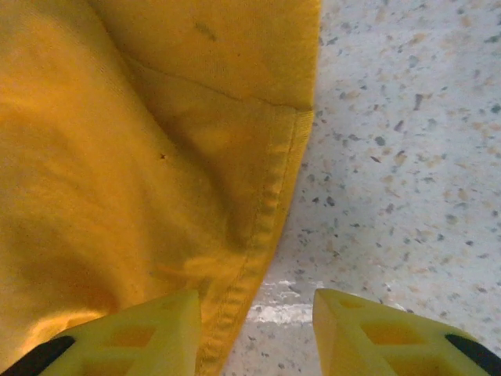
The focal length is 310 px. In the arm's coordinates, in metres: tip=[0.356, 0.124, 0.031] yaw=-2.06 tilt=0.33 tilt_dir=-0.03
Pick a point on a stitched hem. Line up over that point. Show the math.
Stitched hem: at (266, 212)
Where the gripper would land: (262, 280)
Offset right in the picture ≈ 0.002 m
Offset up in the picture ≈ 0.025 m
Picture right, in the arm's axes = (cos(yaw), sin(yaw)) = (cos(-2.06), sin(-2.06)) = (-0.470, -0.883)
Picture up, in the arm's axes = (-sin(yaw), cos(yaw)) = (0.883, -0.470)
Move = offset right · picture right + offset up · picture up = 0.002 · (-0.470, -0.883) + 0.025 · (0.883, -0.470) = (0.021, -0.014) m
Goal = tip + move = (0.356, 0.124) + (0.021, -0.014) = (0.377, 0.110) m
Distance to move = √(0.021² + (-0.014)²) = 0.025 m
Lined up before the move (within 0.02 m)? 0.025 ≥ 0.02, so no
